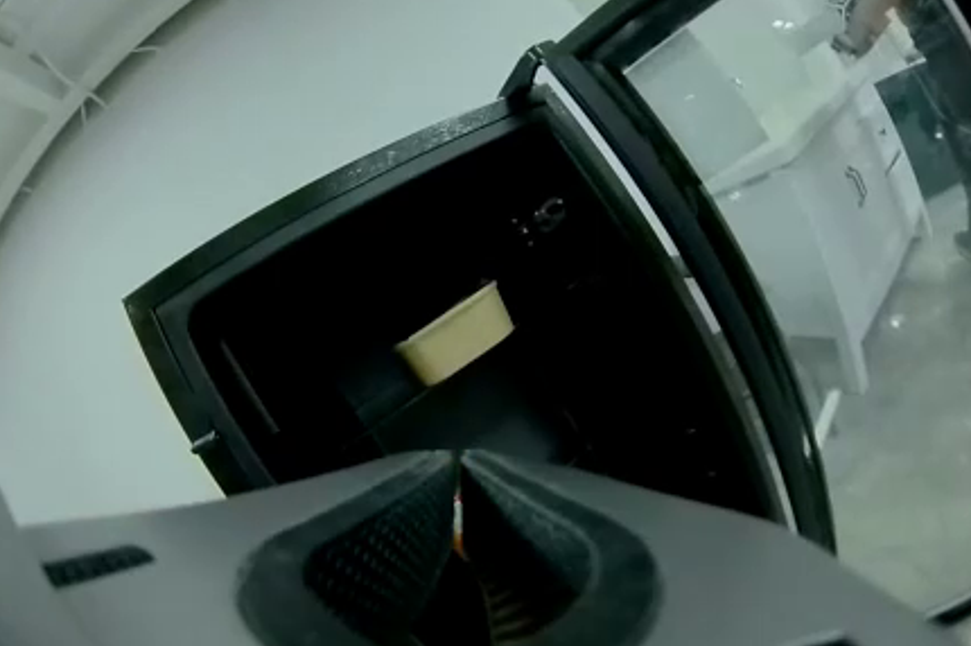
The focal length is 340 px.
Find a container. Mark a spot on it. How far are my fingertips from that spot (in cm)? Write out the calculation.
Where the fingertips would meet: pixel (432, 446), depth ≈ 10.7 cm
Container: pixel (459, 337), depth ≈ 28.5 cm
Ahead = object depth − fingertip depth = 28.5 − 10.7 = 17.8 cm
Right of the fingertips ≈ 1.2 cm
Down from the fingertips ≈ -0.9 cm
Distance = √(ahead² + right² + down²) = √(17.8² + 1.2² + (-0.9)²) = 17.9 cm
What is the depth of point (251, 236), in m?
0.20
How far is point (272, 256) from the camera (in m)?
0.20
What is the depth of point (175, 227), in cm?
103.4
